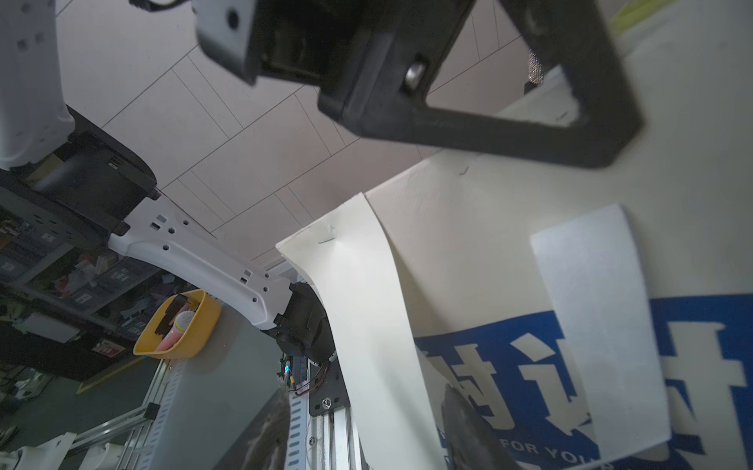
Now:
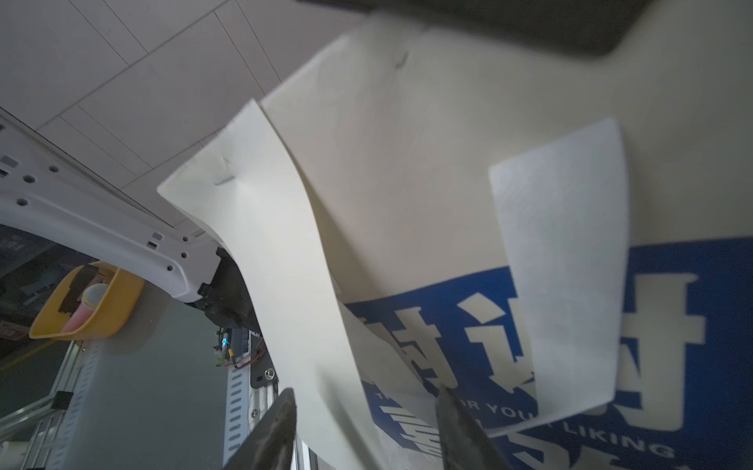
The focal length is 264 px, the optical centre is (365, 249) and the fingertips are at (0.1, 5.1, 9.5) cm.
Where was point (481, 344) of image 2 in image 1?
[535, 382]
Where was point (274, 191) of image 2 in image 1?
[365, 249]
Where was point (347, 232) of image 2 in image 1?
[420, 280]
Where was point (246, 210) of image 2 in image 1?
[340, 262]
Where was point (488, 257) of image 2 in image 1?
[535, 301]
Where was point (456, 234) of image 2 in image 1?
[509, 281]
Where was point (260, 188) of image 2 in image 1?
[354, 246]
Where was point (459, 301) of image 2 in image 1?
[512, 340]
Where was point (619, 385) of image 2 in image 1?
[675, 428]
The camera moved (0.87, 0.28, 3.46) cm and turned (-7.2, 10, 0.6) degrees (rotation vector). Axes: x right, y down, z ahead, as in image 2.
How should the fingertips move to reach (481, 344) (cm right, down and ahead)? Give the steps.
Same point in image 1: (535, 382)
Lens distortion: small, but non-square pixels can throw off triangulation
Estimated depth ≈ 9.5 cm
Right of the camera ≈ 4.2 cm
Down from the camera ≈ 3.2 cm
From the fingertips = (right, down, depth) - fingertips = (4.2, 3.2, 9.5) - (0.1, 5.1, 9.5) = (4.1, -1.9, 0.0) cm
Between the fingers? maybe
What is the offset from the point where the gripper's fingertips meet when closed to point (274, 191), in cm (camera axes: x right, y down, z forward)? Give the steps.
Same point in image 1: (365, 249)
Lens distortion: small
Without the rotation = (365, 249) rotated by (7.2, -10, -0.6) degrees = (318, 216)
Parallax in x = 318 - 274 = 44 px
Pixels from centre = 318 - 365 = -47 px
Depth = (focal length × move right - pixels from centre × move ahead) / parallax = (264 × 0.87 - (-47) × 3.46) / 44 = (229.68 - (-162.62)) / 44 = 392.3 / 44 = 8.9 cm
Right of the camera ≈ -3.1 cm
Down from the camera ≈ -1.8 cm
From the fingertips = (right, down, depth) - fingertips = (-3.1, -1.8, 8.9) - (0.1, 5.1, 9.5) = (-3.2, -6.9, -0.6) cm
Between the fingers? no
